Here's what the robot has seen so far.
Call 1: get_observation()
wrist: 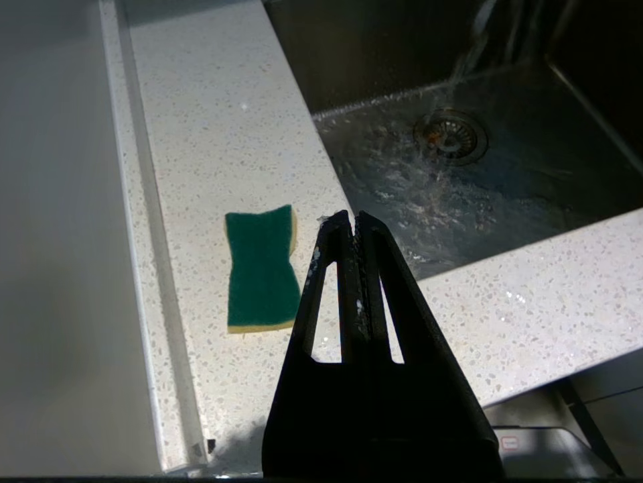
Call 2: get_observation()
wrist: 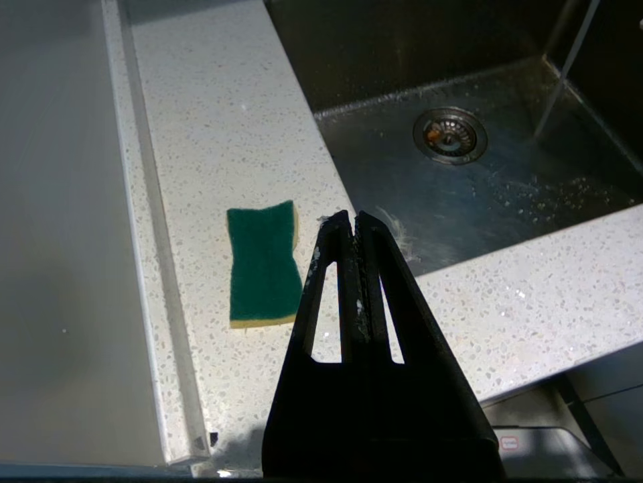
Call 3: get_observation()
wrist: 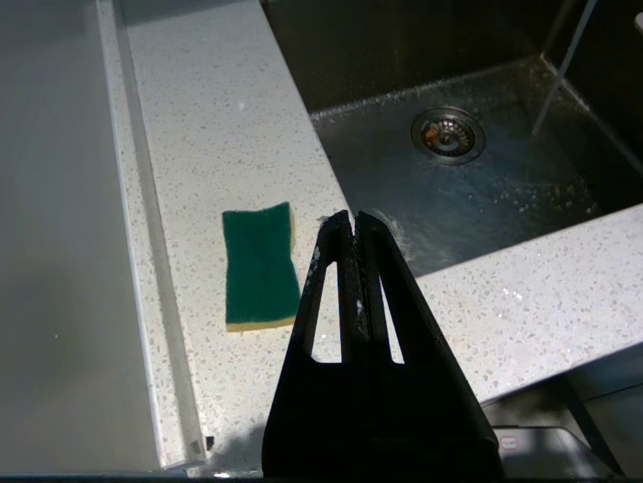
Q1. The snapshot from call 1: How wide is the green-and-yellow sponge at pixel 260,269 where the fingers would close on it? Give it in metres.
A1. 0.05 meters

